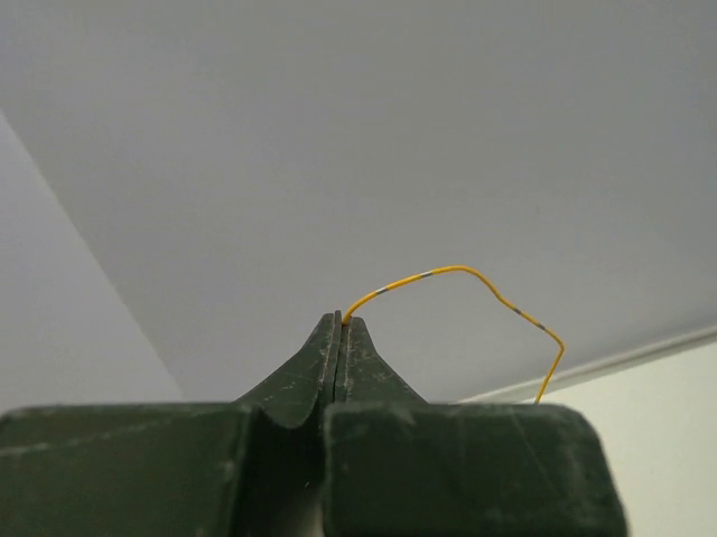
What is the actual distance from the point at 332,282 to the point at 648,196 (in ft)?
1.680

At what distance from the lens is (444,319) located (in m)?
0.745

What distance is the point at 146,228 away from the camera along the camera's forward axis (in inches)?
23.95

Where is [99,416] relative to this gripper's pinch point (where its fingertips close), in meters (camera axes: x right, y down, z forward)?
(-0.014, -0.005, -0.116)

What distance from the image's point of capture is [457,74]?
0.573 meters

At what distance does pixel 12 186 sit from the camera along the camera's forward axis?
499 millimetres

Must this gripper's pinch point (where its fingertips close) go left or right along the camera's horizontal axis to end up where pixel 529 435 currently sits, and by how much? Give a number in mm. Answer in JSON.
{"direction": "right", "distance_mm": 18}

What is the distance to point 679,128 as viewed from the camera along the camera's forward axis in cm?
63.5

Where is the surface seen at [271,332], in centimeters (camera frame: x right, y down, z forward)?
(-14.8, 9.5, 72.0)

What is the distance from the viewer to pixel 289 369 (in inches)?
3.80

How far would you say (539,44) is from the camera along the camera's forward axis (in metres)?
0.568

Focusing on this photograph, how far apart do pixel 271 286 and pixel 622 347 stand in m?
0.648

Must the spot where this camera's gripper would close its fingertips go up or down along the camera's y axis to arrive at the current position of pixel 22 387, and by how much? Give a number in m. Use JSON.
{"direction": "down", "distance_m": 0.098}

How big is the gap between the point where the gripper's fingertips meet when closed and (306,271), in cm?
53.3

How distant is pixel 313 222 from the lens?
0.641 m

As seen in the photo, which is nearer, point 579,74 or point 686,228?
point 579,74

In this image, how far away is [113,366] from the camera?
59.1 centimetres

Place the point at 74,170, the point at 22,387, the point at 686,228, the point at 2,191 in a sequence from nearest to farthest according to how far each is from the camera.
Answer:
the point at 22,387
the point at 2,191
the point at 74,170
the point at 686,228

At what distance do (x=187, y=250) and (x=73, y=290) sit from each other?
0.151 m

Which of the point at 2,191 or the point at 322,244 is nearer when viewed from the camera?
the point at 2,191

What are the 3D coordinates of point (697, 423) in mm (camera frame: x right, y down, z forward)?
(497, 220, 642)

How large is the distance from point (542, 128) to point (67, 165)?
635 mm

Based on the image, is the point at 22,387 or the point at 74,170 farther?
the point at 74,170

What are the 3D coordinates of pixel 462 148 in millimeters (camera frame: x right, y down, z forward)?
(141, -179, 617)

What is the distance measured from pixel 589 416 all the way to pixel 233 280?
61.1 centimetres

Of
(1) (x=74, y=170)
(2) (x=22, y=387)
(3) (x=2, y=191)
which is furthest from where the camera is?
(1) (x=74, y=170)

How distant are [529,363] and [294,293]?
0.451 m
